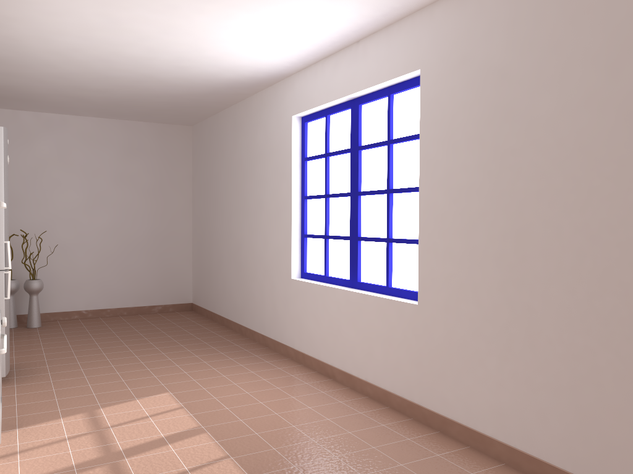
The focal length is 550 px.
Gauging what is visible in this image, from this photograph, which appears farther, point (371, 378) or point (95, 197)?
point (95, 197)

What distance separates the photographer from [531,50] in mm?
2608

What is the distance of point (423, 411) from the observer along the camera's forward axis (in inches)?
130

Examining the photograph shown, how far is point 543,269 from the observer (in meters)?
2.56

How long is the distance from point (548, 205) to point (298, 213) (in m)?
2.63

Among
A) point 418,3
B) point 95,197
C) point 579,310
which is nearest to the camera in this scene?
point 579,310

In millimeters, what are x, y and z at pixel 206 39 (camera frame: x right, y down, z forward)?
(-776, -1396, 3875)

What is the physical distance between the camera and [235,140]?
19.7 feet

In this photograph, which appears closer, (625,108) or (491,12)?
(625,108)

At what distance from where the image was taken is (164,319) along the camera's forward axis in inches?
266

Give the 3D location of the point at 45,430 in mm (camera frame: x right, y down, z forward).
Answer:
(-1563, 1117, 3161)

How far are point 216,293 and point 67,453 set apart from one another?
3.77 m

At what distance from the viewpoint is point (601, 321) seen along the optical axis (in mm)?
2315

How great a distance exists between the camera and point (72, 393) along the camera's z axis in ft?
12.6

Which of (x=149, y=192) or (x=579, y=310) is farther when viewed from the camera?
(x=149, y=192)

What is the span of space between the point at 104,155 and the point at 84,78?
6.70ft

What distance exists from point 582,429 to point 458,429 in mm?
775

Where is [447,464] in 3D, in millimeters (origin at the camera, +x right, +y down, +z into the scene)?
(655, 1141, 2746)

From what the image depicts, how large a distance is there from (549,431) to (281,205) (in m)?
3.08

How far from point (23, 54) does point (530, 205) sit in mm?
3882

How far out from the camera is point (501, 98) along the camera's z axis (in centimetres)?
277

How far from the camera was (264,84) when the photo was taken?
202 inches

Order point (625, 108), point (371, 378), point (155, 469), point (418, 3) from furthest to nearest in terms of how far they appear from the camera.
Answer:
point (371, 378) > point (418, 3) > point (155, 469) > point (625, 108)
